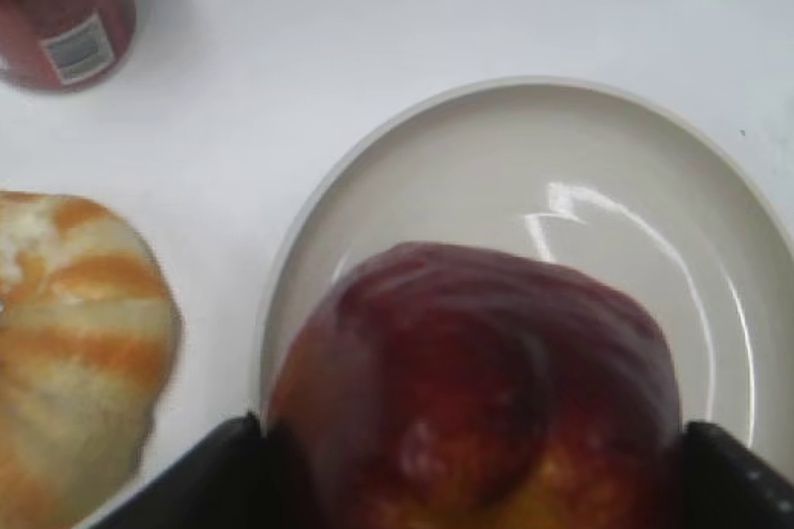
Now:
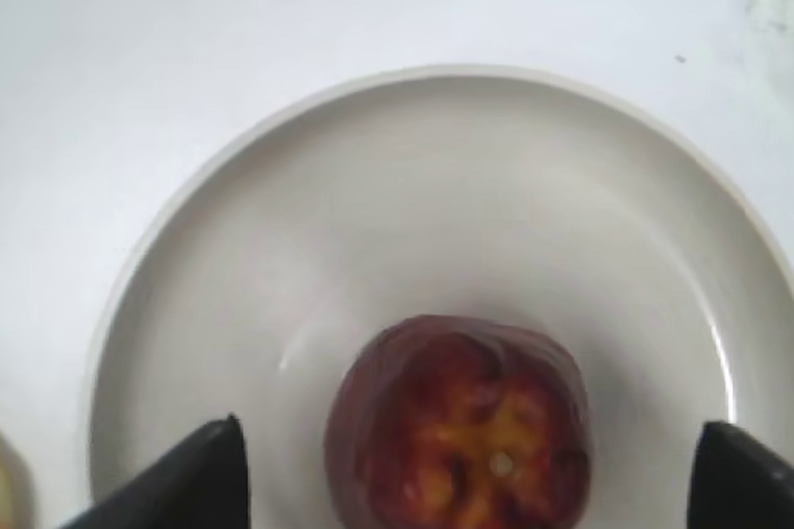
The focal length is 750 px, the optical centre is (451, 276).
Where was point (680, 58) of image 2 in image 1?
[736, 132]
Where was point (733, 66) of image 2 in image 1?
[776, 149]
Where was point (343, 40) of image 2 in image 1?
[477, 46]
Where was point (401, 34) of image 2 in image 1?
[525, 53]
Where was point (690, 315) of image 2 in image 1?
[716, 334]
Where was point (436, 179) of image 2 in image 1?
[534, 172]
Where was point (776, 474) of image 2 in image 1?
on the gripper
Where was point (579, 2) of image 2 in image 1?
[667, 67]
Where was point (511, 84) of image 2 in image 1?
[617, 108]
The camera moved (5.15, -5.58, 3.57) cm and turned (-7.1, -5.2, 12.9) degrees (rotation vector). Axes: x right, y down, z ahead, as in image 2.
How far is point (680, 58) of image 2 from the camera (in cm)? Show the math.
Match in image 1: (736, 132)
Lens distortion: small
Without the rotation = (736, 132) rotated by (7.1, 5.2, -12.9) degrees = (775, -48)
Shift in y = -48 - 58 = -106 px
Pixels from centre = -48 - 276 = -324 px
Depth = (focal length * move down - pixels from centre * move ahead) / shift = (750 * (-5.58) - (-324) * 3.57) / (-106) = (-4185 - (-1156.68)) / (-106) = -3028.32 / (-106) = 28.6 cm
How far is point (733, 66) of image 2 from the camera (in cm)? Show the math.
Match in image 1: (776, 149)
Lens distortion: small
Without the rotation = (776, 149) rotated by (7.1, 5.2, -12.9) degrees = (822, -41)
Shift in y = -41 - 66 = -107 px
Pixels from centre = -41 - 276 = -317 px
Depth = (focal length * move down - pixels from centre * move ahead) / shift = (750 * (-5.58) - (-317) * 3.57) / (-107) = (-4185 - (-1131.69)) / (-107) = -3053.31 / (-107) = 28.5 cm
